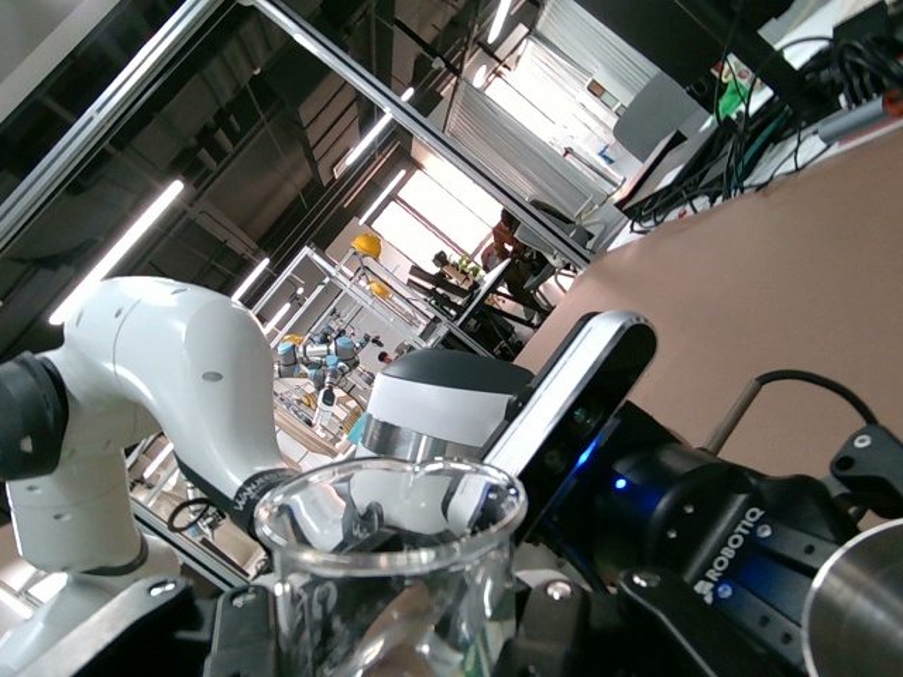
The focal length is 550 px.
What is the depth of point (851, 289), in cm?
46.2
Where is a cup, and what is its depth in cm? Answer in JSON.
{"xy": [349, 528], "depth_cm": 13.5}
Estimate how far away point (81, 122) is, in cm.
124.6
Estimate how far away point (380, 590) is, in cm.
9.8
